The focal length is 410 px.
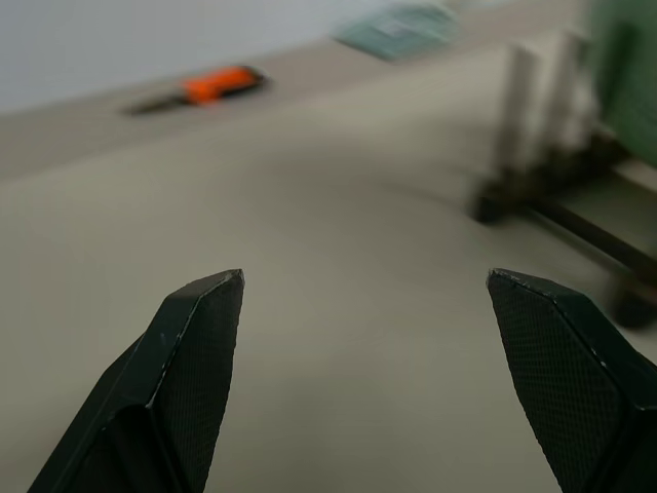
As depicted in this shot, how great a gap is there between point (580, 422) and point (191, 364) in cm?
6.6

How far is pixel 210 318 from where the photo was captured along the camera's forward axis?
0.261 feet

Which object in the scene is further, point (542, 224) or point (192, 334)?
point (542, 224)

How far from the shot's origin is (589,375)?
65 millimetres

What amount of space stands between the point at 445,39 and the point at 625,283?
1.552ft

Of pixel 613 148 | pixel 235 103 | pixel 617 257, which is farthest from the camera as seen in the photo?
pixel 235 103

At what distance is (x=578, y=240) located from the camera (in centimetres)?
22.9

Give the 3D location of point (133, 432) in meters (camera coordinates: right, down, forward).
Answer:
(-0.028, 0.027, 0.058)

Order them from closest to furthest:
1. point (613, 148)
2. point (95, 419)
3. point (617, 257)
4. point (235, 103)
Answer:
point (95, 419) → point (617, 257) → point (613, 148) → point (235, 103)

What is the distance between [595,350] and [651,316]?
0.150m

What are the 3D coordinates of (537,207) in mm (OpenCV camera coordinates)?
(127, -24, 244)

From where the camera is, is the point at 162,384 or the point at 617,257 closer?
the point at 162,384

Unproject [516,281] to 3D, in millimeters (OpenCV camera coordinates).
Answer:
(42, 7, 89)

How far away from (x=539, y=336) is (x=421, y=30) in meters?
0.587

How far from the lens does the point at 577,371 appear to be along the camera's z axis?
0.222ft

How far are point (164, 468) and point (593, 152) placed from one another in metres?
0.309

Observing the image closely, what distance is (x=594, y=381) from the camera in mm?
64

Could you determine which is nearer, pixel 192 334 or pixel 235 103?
pixel 192 334

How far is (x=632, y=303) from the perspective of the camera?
6.99 inches

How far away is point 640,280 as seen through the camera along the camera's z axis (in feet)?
0.586

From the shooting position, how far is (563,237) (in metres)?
0.231

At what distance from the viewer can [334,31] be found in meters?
0.617

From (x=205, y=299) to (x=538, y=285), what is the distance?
0.221 feet
